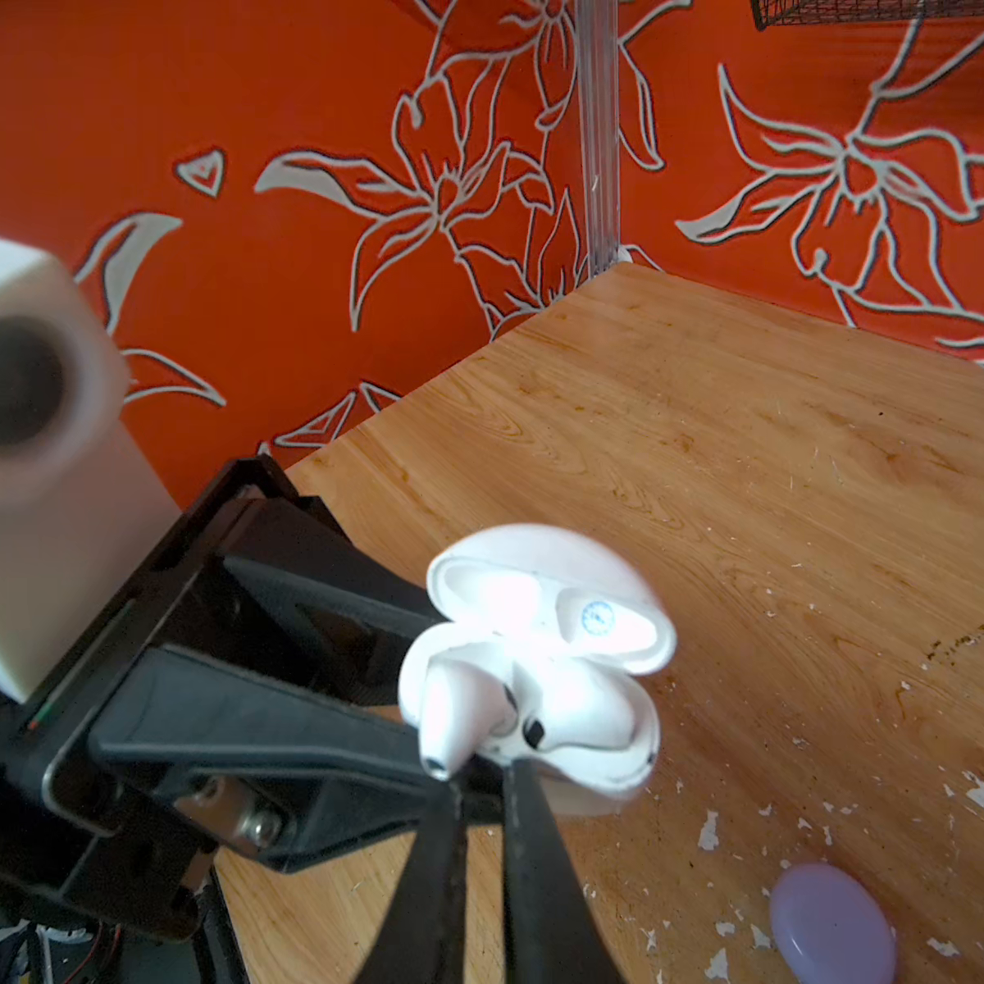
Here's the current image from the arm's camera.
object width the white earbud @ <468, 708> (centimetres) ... 1.6
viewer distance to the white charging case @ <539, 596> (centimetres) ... 10.3
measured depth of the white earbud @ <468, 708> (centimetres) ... 9.3
